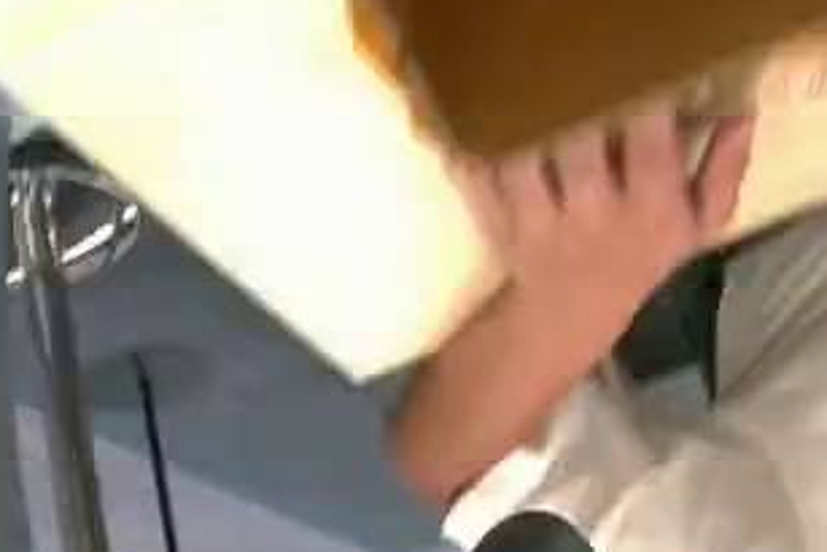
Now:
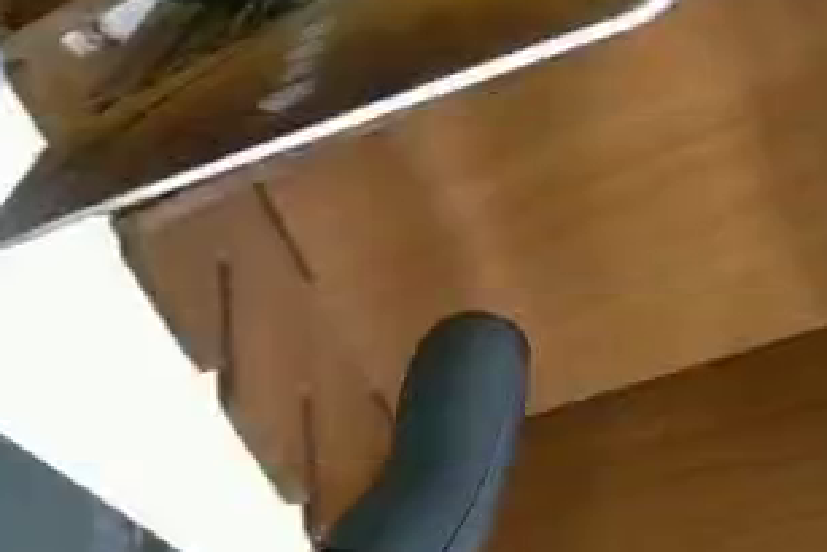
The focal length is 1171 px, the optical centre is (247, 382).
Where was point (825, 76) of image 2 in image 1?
out of view
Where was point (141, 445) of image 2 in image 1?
[120, 102]
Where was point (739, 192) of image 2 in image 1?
out of view
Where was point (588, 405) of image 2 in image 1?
out of view
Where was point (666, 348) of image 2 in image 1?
out of view
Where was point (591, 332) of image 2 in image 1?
out of view
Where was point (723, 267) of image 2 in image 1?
out of view
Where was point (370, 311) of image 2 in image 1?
out of view
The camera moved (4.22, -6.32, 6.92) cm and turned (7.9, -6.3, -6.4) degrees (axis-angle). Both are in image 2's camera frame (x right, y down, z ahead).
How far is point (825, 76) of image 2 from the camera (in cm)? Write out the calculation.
In image 1: out of view, so can't triangulate
Depth ≈ 15.9 cm
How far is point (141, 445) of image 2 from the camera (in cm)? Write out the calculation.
In image 1: (120, 102)
Lens distortion: small
Corrected for the turn = (120, 102) rotated by (-7.9, 6.3, 6.4) degrees = (273, 264)
Parallax in y = 264 - 445 = -181 px
Pixels from centre = 264 - 382 = -118 px
Depth = (focal length * move down - pixels from centre * move ahead) / parallax = (1171 * (-6.32) - (-118) * 6.92) / (-181) = (-7400.72 - (-816.56)) / (-181) = -6584.16 / (-181) = 36.4 cm
